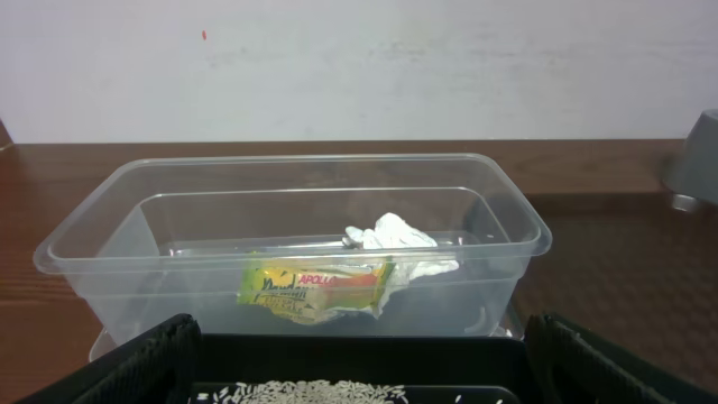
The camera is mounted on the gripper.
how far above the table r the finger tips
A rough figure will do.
165 millimetres
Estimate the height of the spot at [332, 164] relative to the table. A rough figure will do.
99 millimetres
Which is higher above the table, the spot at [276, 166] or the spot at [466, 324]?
The spot at [276, 166]
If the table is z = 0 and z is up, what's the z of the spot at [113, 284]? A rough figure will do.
87 millimetres
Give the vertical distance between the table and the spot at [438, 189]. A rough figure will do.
71 millimetres
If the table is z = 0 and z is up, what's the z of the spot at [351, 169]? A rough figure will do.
93 millimetres
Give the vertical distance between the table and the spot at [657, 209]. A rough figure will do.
0 millimetres
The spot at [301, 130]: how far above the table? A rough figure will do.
19 millimetres
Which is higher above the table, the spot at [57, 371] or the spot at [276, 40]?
The spot at [276, 40]
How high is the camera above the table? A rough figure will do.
245 millimetres
